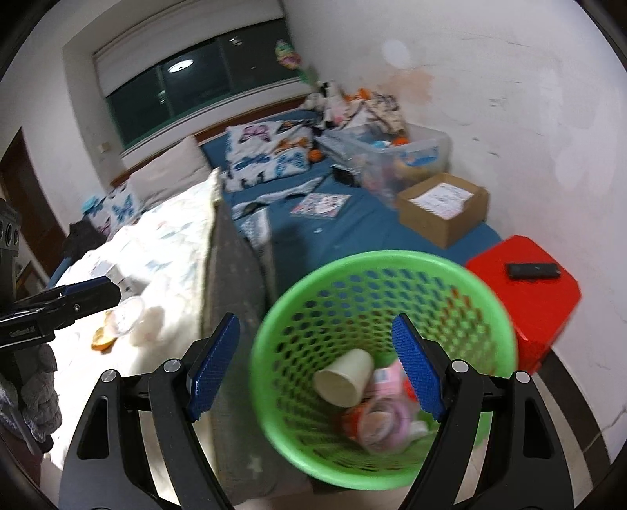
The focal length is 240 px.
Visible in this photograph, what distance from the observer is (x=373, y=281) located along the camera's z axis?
320 millimetres

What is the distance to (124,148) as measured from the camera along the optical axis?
182.2 cm

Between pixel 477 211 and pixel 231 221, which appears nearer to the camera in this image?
pixel 231 221

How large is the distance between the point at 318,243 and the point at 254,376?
615 mm

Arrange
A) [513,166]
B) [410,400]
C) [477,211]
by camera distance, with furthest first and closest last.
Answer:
[477,211]
[513,166]
[410,400]

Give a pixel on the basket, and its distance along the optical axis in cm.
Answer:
[384,353], 41.1 cm

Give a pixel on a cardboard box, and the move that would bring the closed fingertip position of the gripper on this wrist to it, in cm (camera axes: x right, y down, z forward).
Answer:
(445,208), offset (41.0, -17.8, 55.2)

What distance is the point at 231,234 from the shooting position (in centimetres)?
52.9

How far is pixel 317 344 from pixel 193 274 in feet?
0.658

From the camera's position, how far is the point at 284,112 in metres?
1.595

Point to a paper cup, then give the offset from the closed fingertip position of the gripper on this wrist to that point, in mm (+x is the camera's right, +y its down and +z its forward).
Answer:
(345, 379), offset (41, 143, 181)

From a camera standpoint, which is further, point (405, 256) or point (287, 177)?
point (287, 177)

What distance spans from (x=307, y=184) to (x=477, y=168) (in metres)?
0.782

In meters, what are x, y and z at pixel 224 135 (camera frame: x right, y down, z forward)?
(-0.636, -0.819, 1.455)

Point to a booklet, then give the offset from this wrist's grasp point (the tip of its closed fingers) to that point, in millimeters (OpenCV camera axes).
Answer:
(321,204), offset (24, -236, 854)

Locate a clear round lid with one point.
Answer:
(378, 422)

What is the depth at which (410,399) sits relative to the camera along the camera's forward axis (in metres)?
0.283

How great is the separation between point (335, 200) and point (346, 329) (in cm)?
71.4

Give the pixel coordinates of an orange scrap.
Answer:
[103, 339]

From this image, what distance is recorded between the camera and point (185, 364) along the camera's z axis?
73mm

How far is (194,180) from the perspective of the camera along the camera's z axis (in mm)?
1421

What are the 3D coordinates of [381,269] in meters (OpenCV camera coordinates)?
(0.086, 0.021, 0.309)

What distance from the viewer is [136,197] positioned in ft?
4.556
